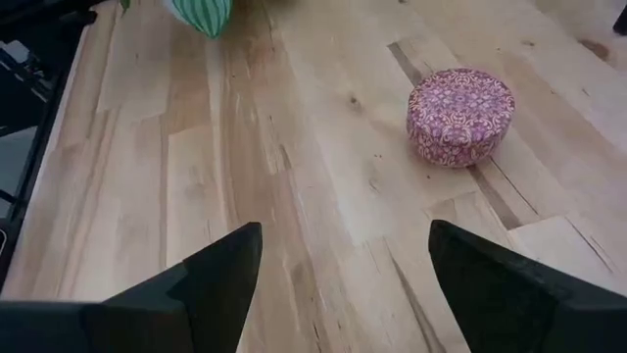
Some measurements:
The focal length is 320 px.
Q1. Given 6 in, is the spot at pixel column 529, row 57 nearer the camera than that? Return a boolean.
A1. False

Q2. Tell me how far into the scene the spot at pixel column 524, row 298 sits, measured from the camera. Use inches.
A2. It's about 2.5 in away.

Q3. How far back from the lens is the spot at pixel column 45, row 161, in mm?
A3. Close to 318 mm.

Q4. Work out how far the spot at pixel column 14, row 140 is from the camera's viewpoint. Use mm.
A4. 1654 mm from the camera.

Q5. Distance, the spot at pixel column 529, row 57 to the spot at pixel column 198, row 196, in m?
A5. It comes to 0.288 m.

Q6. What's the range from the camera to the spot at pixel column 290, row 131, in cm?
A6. About 26.7 cm from the camera.

